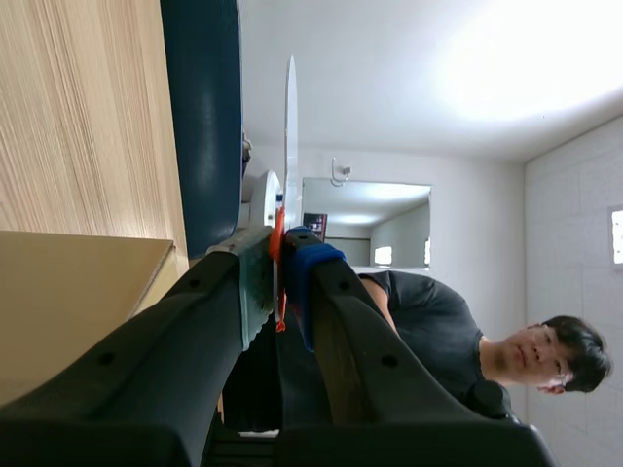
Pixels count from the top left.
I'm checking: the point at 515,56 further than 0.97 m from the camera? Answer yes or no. yes
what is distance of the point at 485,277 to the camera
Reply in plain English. 2.52 m, roughly.
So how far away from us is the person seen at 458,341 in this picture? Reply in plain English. Estimated at 1.05 m.
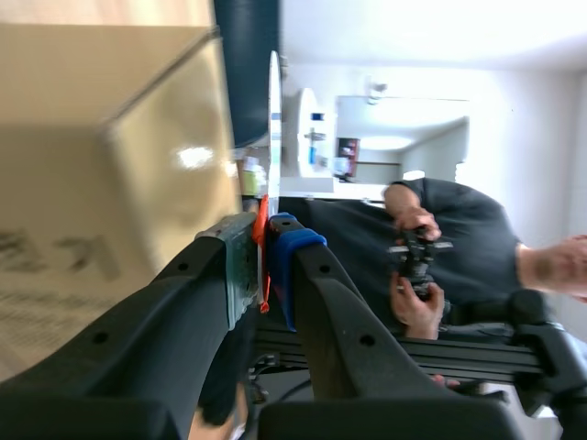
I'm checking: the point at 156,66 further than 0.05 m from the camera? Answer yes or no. yes
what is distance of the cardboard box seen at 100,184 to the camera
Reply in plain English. 0.10 m, roughly.
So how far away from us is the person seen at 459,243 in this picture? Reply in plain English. Estimated at 0.96 m.
